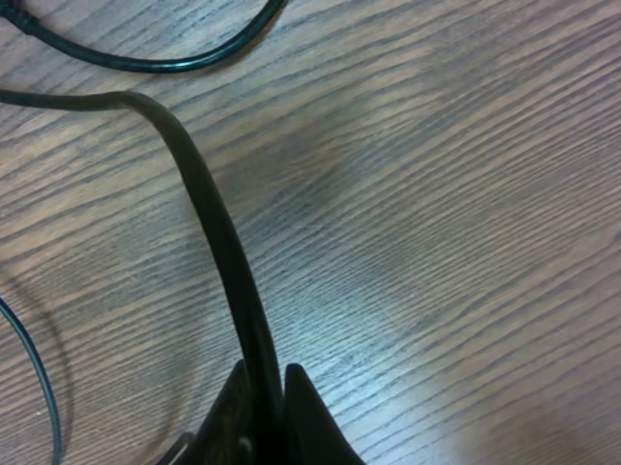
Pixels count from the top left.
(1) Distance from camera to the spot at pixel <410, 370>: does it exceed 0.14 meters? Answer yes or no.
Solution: Yes.
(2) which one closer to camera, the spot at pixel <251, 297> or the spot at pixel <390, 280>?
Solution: The spot at pixel <251, 297>.
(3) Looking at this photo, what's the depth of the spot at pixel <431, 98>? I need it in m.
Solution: ~0.181 meters.
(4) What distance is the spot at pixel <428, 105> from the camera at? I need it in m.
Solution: ~0.181 meters.
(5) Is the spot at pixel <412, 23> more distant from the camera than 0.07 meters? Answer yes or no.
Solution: Yes.
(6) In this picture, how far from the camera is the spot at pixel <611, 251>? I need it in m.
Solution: ~0.215 meters.
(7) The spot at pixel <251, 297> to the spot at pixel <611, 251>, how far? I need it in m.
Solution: ~0.207 meters.
